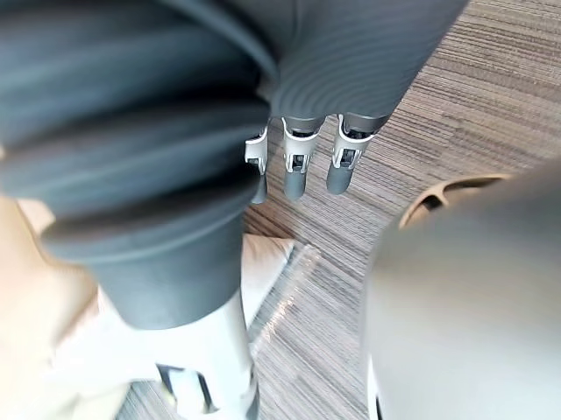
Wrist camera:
(1) depth from camera for the point at [391, 167]
[A] 533 millimeters
[B] 335 millimeters
Solution: A
(2) When you look at this picture and think about how far things are from the camera, which would you say is nearer, the point at [117, 66] or the point at [523, 151]?
[A] the point at [117, 66]
[B] the point at [523, 151]
Solution: A
(3) Would you say the point at [81, 36] or the point at [379, 169] is farther from the camera?
[A] the point at [81, 36]
[B] the point at [379, 169]
Solution: B
(4) Need the closer of the point at [173, 240] and the point at [518, 269] to the camera.
[A] the point at [173, 240]
[B] the point at [518, 269]
Solution: A
(5) How far would I have to move to get from the point at [523, 151] to the point at [81, 36] in a straight line?
[A] 603 millimeters
[B] 326 millimeters
[C] 176 millimeters
Solution: A
(6) Report the point-to-point distance between the point at [173, 240] and the point at [117, 66].
[A] 14 millimeters
[B] 30 millimeters
Solution: B
